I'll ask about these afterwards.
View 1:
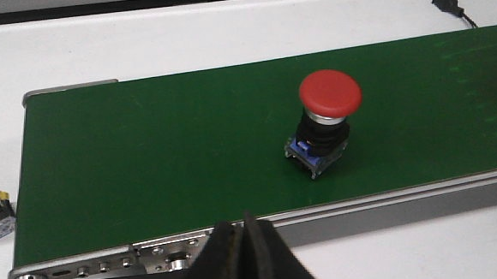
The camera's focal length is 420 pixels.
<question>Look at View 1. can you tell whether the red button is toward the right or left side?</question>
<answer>right</answer>
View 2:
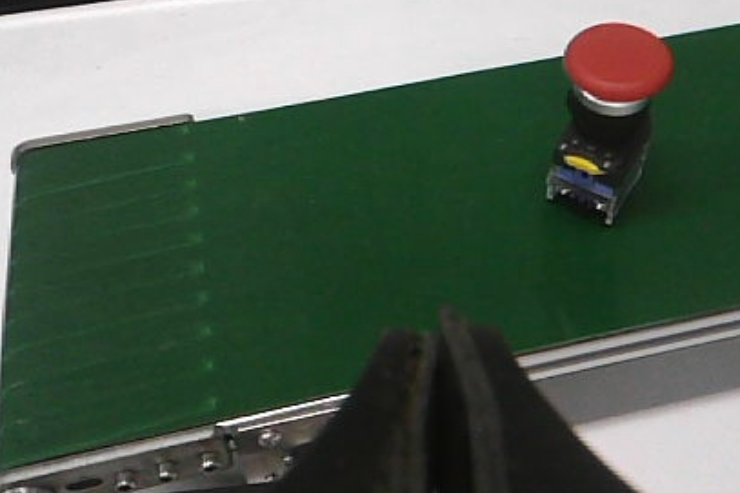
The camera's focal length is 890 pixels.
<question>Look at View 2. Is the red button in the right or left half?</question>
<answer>right</answer>
